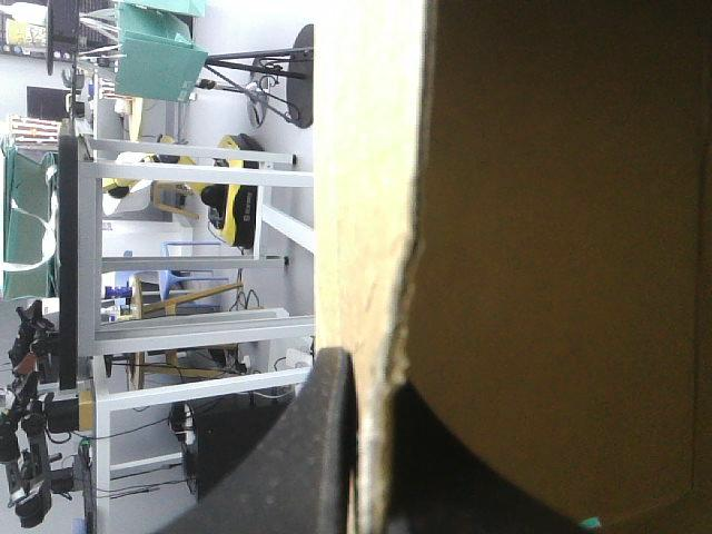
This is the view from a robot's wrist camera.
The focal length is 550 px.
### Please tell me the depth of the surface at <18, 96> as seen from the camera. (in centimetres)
approximately 433.3 cm

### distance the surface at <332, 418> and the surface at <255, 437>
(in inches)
approximately 81.8 in

